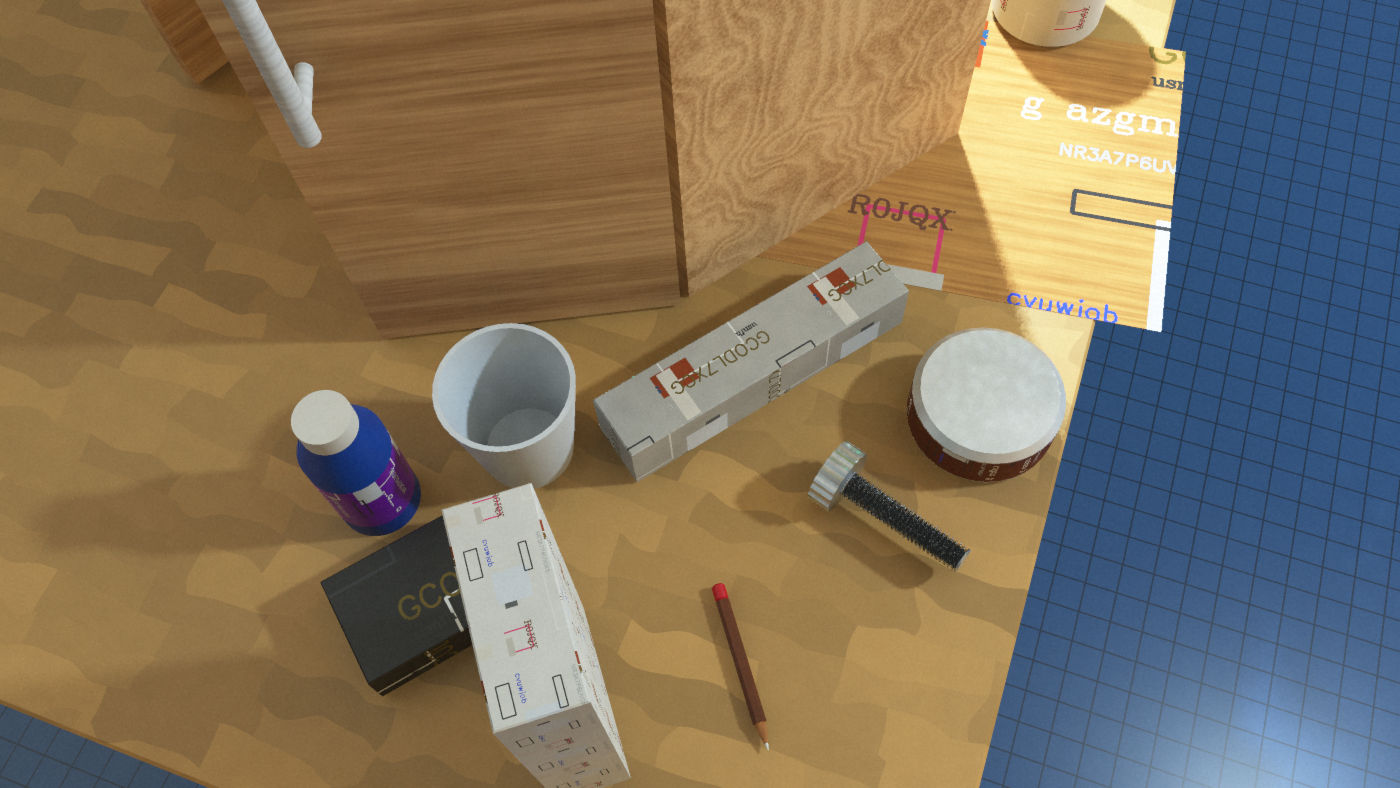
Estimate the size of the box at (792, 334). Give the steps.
Real span ≈ 19.2 cm
Endpoints: (611, 443), (893, 274)
Span in pixels = √((893 - 611)² + (443 - 274)²) = 329 px
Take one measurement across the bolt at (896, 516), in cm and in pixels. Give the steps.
Real span ≈ 8.9 cm
Endpoints: (823, 466), (962, 562)
Span in pixels = √((962 - 823)² + (562 - 466)²) = 169 px
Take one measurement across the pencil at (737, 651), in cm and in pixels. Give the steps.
Real span ≈ 9.0 cm
Endpoints: (717, 584), (767, 749)
Span in pixels = √((767 - 717)² + (749 - 584)²) = 172 px
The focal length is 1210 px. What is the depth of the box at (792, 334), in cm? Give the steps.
Depth = focal length · real span / span in pixels = 1210 · 19.2 / 329 = 70.6 cm
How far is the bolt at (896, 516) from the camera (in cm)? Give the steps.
Depth = focal length · real span / span in pixels = 1210 · 8.9 / 169 = 63.7 cm
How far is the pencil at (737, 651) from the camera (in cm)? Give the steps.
Depth = focal length · real span / span in pixels = 1210 · 9.0 / 172 = 63.3 cm
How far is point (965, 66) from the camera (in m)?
0.730
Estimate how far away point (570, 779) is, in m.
0.572
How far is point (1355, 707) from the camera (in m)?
1.378
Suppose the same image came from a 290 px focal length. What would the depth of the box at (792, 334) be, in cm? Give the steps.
Depth = focal length · real span / span in pixels = 290 · 19.2 / 329 = 16.9 cm
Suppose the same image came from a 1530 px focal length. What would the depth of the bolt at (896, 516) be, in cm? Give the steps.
Depth = focal length · real span / span in pixels = 1530 · 8.9 / 169 = 80.6 cm
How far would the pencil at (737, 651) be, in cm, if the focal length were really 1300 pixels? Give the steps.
Depth = focal length · real span / span in pixels = 1300 · 9.0 / 172 = 68.0 cm
